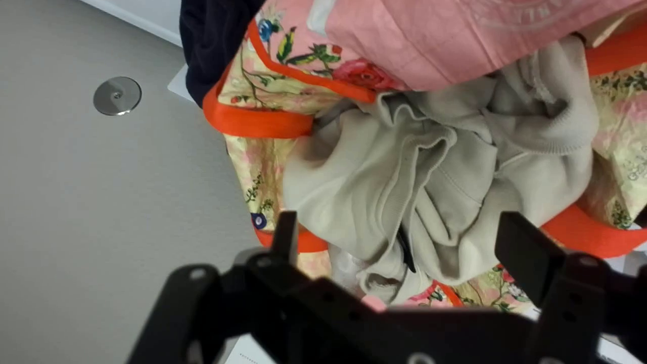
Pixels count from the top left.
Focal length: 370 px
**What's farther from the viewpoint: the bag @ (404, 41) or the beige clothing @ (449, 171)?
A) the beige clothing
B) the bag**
A)

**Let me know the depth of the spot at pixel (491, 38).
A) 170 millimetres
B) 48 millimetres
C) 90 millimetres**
A)

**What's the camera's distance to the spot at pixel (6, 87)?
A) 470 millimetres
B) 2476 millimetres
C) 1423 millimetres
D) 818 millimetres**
D)

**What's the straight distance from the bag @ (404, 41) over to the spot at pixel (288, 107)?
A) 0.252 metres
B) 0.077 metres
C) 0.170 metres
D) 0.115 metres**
C)

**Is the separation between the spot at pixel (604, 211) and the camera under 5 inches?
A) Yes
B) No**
B)

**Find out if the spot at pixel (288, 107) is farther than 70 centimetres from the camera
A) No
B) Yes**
A)

